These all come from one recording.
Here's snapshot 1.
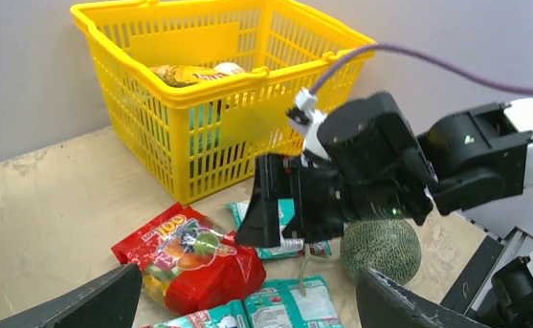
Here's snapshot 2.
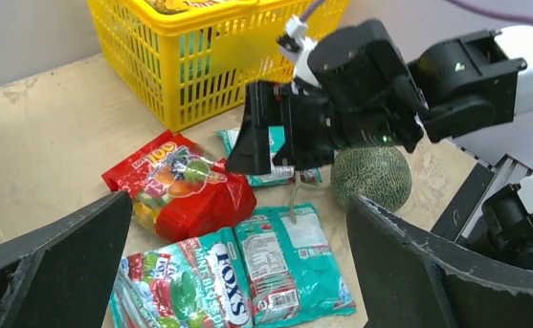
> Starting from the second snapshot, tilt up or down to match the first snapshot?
up
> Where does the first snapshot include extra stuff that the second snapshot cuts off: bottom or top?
top
